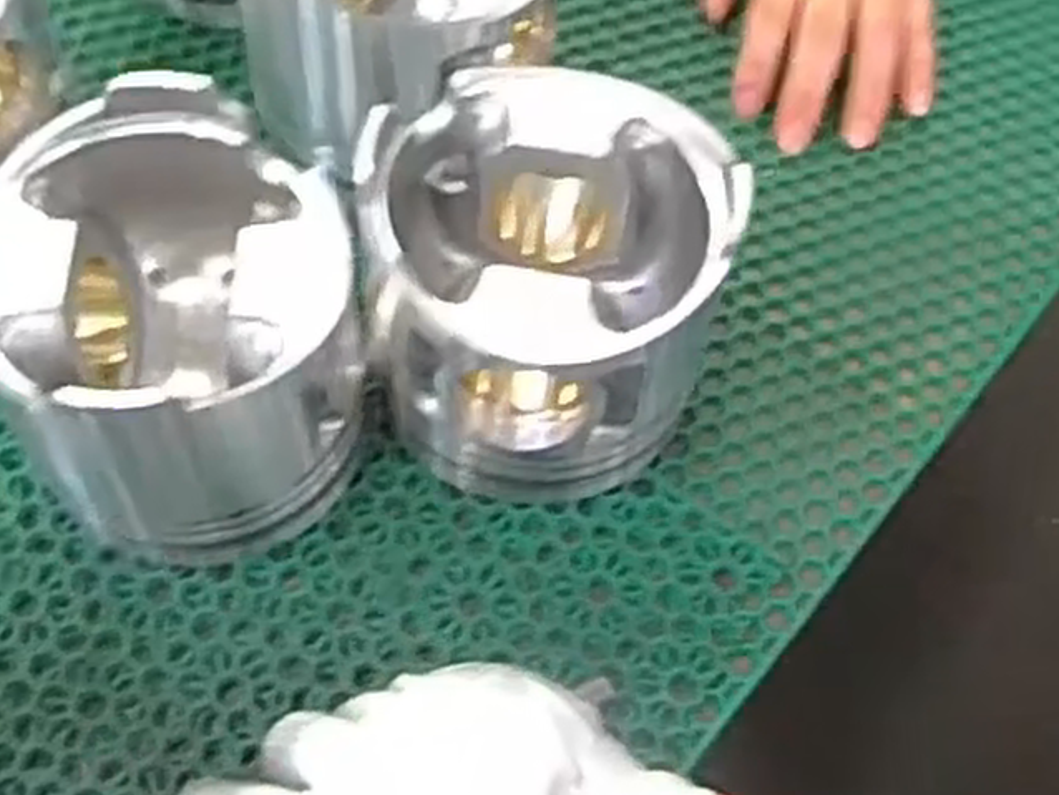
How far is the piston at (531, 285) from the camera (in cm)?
42.2
